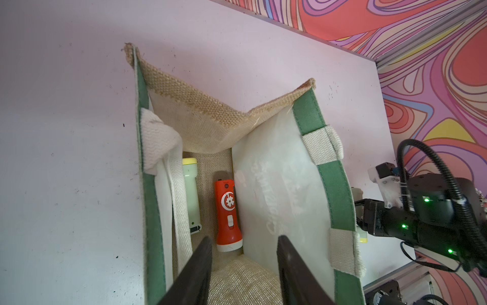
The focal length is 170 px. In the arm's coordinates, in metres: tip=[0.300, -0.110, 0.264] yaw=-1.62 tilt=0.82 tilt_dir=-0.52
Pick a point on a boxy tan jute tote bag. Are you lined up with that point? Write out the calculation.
Boxy tan jute tote bag: at (210, 124)
Going straight down, the gripper lands at: (185, 211)
Gap right in the picture ≈ -0.004 m
Gap up in the picture ≈ 0.094 m
Picture right, in the arm's axes = (cos(yaw), sin(yaw)) = (cos(-1.62), sin(-1.62)) = (-0.049, -0.999)
Picture up, in the arm's axes = (-sin(yaw), cos(yaw)) = (0.999, -0.049)
Move = gap right × picture right + gap up × picture up = -0.004 × (-0.049, -0.999) + 0.094 × (0.999, -0.049) = (0.094, -0.001) m
Target = tip + move = (0.300, -0.110) + (0.094, -0.001) = (0.394, -0.111) m
Length of the move = √(0.094² + (-0.001)²) = 0.094 m
Lined up (within 0.02 m)? 0.094 ≥ 0.02, so no
